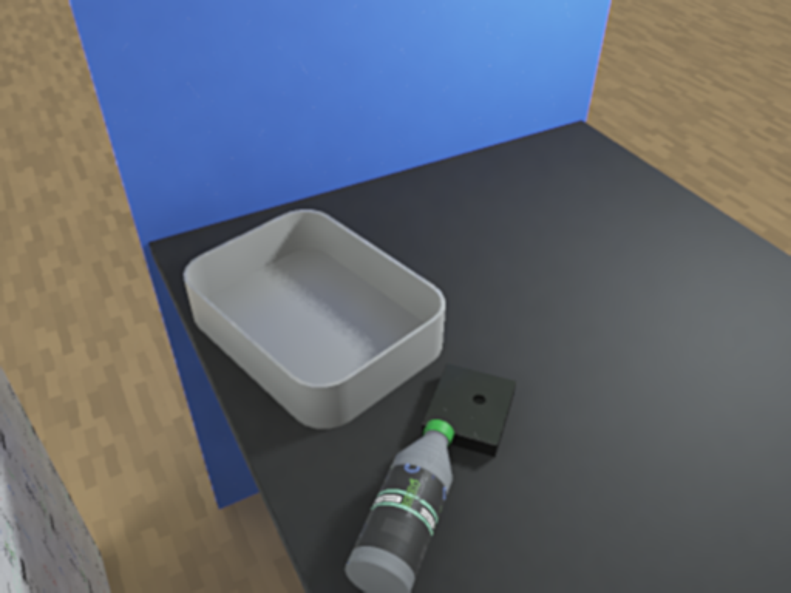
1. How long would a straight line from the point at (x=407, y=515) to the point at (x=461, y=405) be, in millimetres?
181
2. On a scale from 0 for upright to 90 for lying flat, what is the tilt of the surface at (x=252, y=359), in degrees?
0
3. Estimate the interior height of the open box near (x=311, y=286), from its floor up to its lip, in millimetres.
68
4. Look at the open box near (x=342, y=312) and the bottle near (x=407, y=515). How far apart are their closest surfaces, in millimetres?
82
